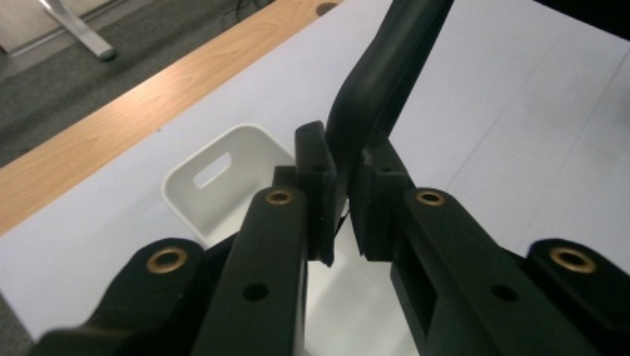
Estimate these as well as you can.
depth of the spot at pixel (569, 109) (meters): 0.435
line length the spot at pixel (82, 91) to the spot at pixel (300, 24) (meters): 1.154
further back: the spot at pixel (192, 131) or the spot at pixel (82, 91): spot at pixel (82, 91)
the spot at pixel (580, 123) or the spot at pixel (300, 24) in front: spot at pixel (580, 123)
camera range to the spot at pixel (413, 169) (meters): 0.374
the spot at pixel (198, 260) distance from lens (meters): 0.065
